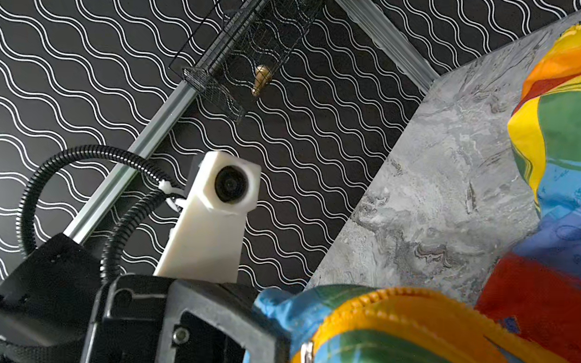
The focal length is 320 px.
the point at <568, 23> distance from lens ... 41 cm
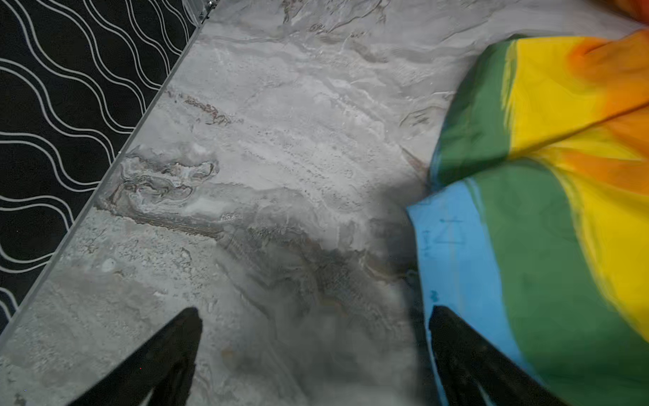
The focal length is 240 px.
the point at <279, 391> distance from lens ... 15 cm
